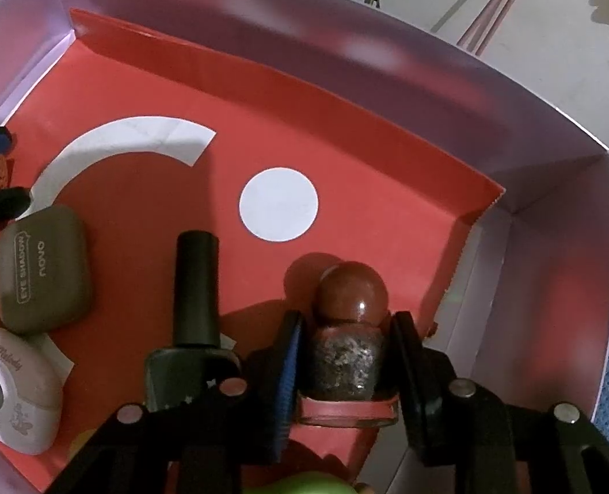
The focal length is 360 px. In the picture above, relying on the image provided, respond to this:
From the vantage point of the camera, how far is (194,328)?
0.368ft

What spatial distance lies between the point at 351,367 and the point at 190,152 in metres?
0.114

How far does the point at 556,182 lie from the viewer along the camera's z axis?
4.47 inches

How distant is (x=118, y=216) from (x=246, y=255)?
0.200 ft

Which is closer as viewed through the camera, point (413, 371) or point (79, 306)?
point (413, 371)

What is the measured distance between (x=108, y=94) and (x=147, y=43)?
0.036 meters

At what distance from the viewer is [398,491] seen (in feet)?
0.372

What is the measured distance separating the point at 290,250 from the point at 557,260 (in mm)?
102

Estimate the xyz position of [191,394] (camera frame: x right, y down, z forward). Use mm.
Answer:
(-37, 47, 101)

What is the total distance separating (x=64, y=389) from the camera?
115 millimetres

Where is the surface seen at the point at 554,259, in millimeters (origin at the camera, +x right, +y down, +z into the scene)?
(89, 5, 104)

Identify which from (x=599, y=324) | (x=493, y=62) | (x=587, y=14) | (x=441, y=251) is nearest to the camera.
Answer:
(x=599, y=324)

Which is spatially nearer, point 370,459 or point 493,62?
point 370,459

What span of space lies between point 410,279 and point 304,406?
0.068 metres

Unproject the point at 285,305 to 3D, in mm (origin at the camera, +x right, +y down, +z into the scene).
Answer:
(-8, 22, 133)

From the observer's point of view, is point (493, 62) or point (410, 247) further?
point (493, 62)

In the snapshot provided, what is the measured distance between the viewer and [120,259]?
134mm

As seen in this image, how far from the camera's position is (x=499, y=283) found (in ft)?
0.449

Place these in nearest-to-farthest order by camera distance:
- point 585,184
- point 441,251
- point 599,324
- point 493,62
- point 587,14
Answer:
point 599,324 < point 585,184 < point 441,251 < point 587,14 < point 493,62

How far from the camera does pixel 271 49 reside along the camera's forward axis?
128 mm

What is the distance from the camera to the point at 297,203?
0.144 m

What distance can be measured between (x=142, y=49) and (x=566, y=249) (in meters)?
0.210

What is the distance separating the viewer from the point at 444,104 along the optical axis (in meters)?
0.114
